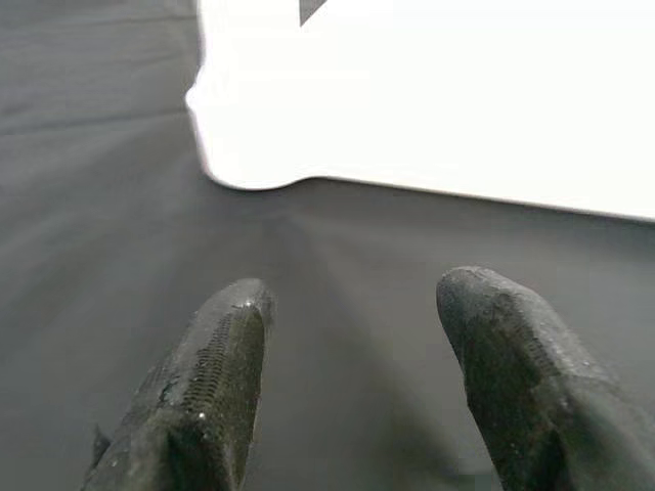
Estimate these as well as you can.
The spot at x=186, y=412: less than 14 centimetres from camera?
Yes.
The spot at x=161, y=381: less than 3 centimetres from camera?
No.
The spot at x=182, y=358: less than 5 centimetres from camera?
No.
